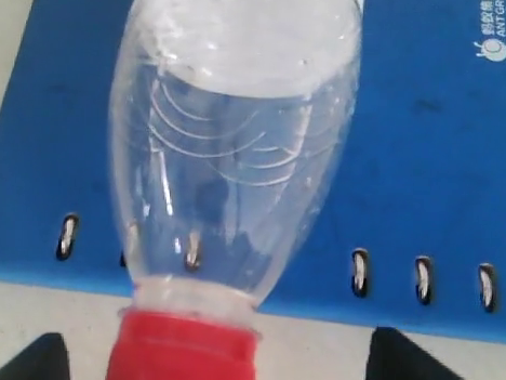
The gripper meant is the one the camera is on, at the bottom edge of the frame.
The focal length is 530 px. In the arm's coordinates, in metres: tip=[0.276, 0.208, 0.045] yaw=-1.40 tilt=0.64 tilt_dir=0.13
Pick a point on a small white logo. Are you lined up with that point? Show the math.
Small white logo: pixel (493, 49)
Where the gripper would land, going straight down: (227, 373)
Error right in the image ≈ 0.097 m
Error up in the image ≈ 0.115 m
Image right, in the arm's axes = (cos(yaw), sin(yaw)) = (cos(-1.40), sin(-1.40)) = (0.170, -0.985)
Image up, in the arm's axes = (-sin(yaw), cos(yaw)) = (0.985, 0.170)
Move = error right × image right + error up × image up = 0.097 × (0.170, -0.985) + 0.115 × (0.985, 0.170) = (0.130, -0.076) m
New position = tip + move = (0.276, 0.208) + (0.130, -0.076) = (0.406, 0.132) m
Distance to move = √(0.130² + (-0.076)²) = 0.151 m
Lined up (within 0.02 m)? 0.151 ≥ 0.02, so no
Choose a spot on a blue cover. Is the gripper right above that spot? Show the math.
Blue cover: pixel (452, 177)
Where the gripper would land, going straight down: (227, 373)
Error right in the image ≈ 0.075 m
Error up in the image ≈ 0.063 m
Image right, in the arm's axes = (cos(yaw), sin(yaw)) = (cos(-1.40), sin(-1.40)) = (0.170, -0.985)
Image up, in the arm's axes = (-sin(yaw), cos(yaw)) = (0.985, 0.170)
Move = error right × image right + error up × image up = 0.075 × (0.170, -0.985) + 0.063 × (0.985, 0.170) = (0.075, -0.063) m
New position = tip + move = (0.276, 0.208) + (0.075, -0.063) = (0.351, 0.145) m
Distance to move = √(0.075² + (-0.063)²) = 0.098 m
Lined up (within 0.02 m)? 0.098 ≥ 0.02, so no
